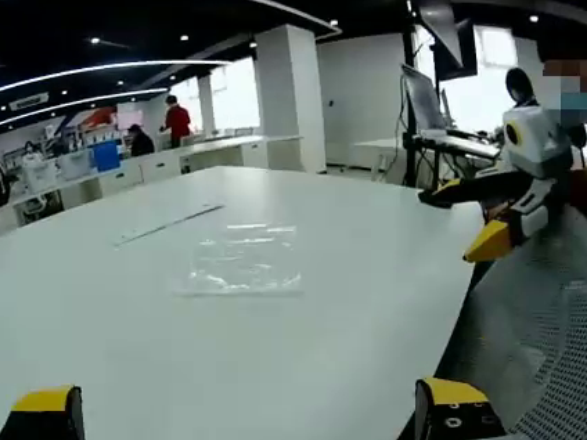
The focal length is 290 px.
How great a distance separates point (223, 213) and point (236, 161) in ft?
9.345

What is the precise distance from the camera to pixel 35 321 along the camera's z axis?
0.875 feet

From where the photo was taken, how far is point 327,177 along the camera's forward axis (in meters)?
0.984

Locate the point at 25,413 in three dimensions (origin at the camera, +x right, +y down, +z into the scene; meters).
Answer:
(-0.083, 0.061, 0.048)

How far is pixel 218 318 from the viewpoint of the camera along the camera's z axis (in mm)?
305

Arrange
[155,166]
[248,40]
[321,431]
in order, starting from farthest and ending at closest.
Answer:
[248,40], [155,166], [321,431]

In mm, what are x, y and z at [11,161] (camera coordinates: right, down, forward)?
(-4962, -1280, 3400)

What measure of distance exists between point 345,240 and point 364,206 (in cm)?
19.6

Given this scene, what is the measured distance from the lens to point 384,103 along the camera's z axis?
15.129 ft

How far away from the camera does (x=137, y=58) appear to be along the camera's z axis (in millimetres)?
4593

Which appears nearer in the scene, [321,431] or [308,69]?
[321,431]

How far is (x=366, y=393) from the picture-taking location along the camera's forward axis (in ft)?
0.672

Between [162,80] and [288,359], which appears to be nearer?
[288,359]

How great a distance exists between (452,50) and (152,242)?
1124 millimetres

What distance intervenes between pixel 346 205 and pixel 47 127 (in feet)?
21.398

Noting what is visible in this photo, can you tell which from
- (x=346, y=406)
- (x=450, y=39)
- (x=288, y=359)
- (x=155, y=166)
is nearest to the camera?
(x=346, y=406)

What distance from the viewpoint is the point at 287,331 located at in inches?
11.25

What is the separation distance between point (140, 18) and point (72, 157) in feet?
9.552

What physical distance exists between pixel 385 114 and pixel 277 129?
1.880 meters

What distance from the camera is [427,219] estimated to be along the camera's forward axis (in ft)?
1.907

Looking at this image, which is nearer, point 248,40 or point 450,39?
point 450,39

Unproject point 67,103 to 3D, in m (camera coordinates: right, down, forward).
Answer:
(-4.717, -2.749, 4.616)

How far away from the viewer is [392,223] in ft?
1.853
